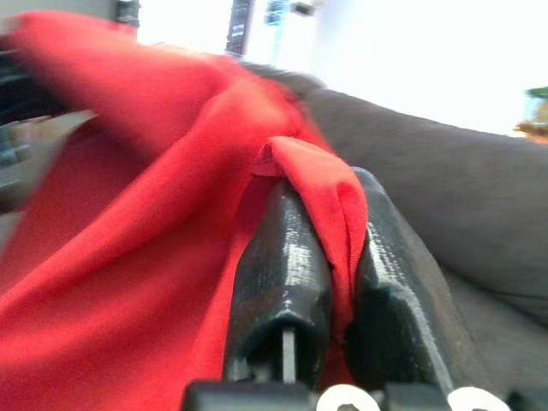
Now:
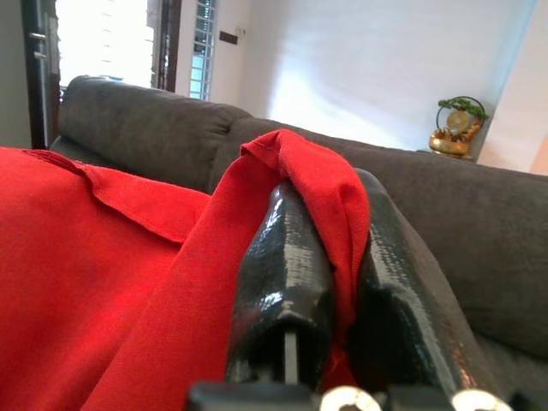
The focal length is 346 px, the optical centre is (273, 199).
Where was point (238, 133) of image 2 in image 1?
[312, 100]
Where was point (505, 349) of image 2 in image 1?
out of view
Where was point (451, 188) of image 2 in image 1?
[531, 172]
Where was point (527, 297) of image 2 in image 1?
out of view
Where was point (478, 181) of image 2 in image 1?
out of view
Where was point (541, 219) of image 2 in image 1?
out of view
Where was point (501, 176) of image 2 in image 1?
out of view
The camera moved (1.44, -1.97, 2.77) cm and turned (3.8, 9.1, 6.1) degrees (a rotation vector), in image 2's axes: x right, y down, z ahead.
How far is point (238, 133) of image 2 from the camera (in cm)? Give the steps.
Same point in image 1: (312, 100)
Lens distortion: small
Without the rotation = (312, 100) rotated by (-3.8, -9.1, -6.1) degrees = (247, 124)
Shift in x = 247 - 238 = 9 px, too small to triangulate
Depth by eye ≈ 72.6 cm
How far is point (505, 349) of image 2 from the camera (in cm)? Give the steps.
Same point in image 1: out of view, so can't triangulate
Depth by eye ≈ 43.6 cm
